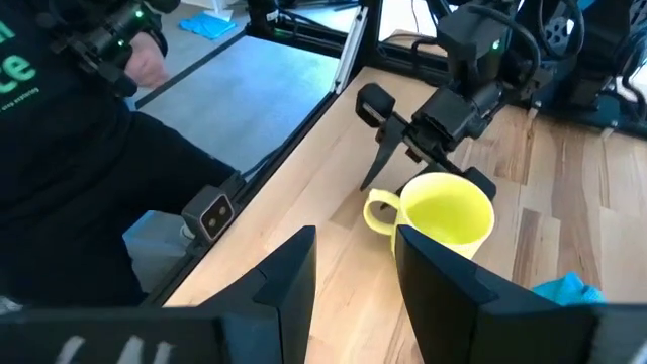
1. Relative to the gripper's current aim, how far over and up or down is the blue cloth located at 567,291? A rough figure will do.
right by 227 millimeters; down by 160 millimeters
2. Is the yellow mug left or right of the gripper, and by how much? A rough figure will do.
right by 115 millimeters
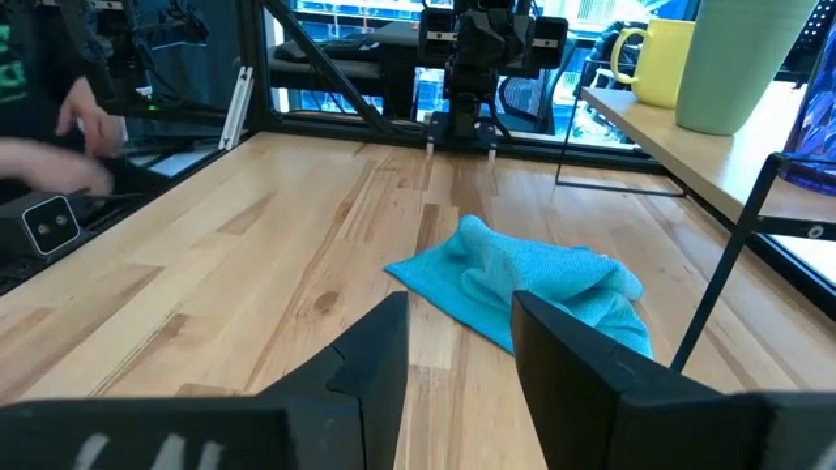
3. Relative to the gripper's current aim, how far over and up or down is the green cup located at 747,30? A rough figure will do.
right by 256 millimeters; up by 94 millimeters
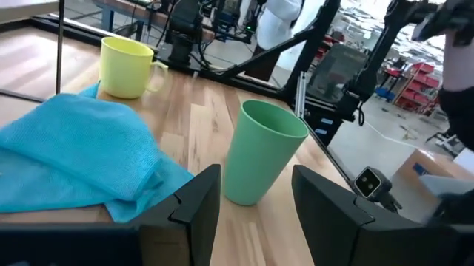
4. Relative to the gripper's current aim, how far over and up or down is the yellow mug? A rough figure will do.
left by 199 millimeters; up by 46 millimeters
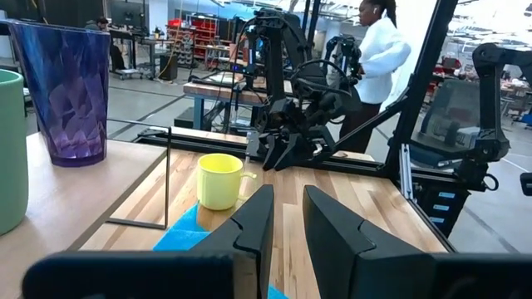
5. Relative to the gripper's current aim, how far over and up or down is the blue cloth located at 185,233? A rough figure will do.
left by 121 millimeters; down by 172 millimeters
